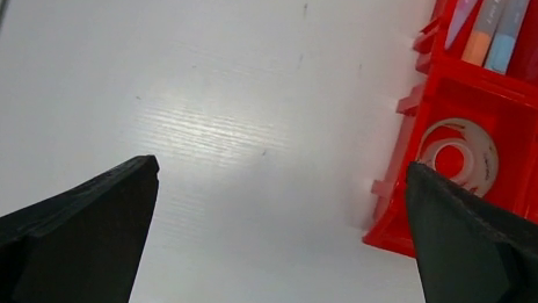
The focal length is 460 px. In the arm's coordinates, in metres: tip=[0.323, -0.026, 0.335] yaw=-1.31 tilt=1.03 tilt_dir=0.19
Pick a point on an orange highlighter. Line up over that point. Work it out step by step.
Orange highlighter: pixel (488, 16)
Spot straight below the gripper: (256, 178)
Offset right in the image ≈ 0.246 m
Offset up in the image ≈ 0.174 m
Image right, in the arm's axes = (cos(yaw), sin(yaw)) = (cos(-1.31), sin(-1.31)) = (0.258, -0.966)
Image up, in the arm's axes = (-sin(yaw), cos(yaw)) = (0.966, 0.258)
Move = offset right × image right + offset up × image up = 0.246 × (0.258, -0.966) + 0.174 × (0.966, 0.258) = (0.232, -0.193) m
Goal = tip + move = (0.323, -0.026) + (0.232, -0.193) = (0.555, -0.219) m
Distance to move = √(0.232² + (-0.193)²) = 0.302 m
Lined up to begin with (within 0.02 m)? 0.302 ≥ 0.02, so no
